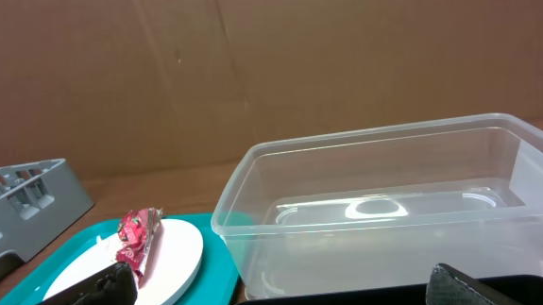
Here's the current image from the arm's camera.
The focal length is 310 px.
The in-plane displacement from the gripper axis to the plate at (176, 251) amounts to 13.6cm left and 19.4cm down.
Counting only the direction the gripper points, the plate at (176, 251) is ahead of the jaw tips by 24.3cm.
